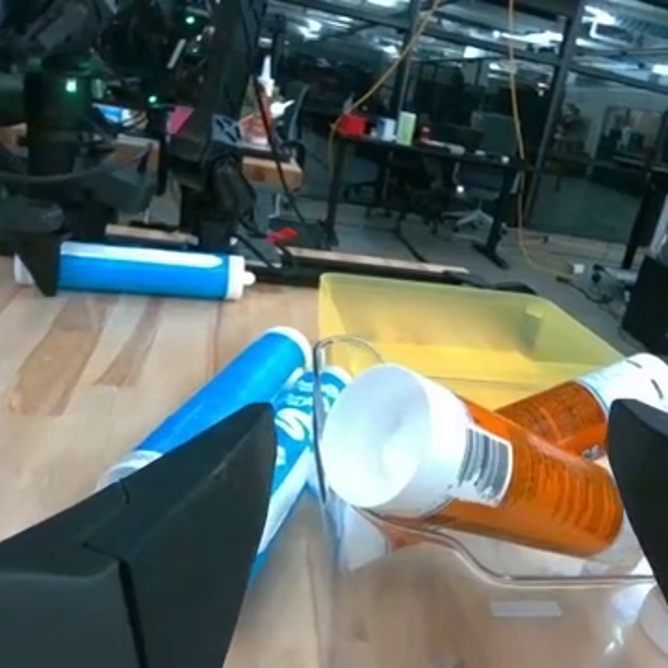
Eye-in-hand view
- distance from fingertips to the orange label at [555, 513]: 14 centimetres.
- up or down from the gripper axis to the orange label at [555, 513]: Down.
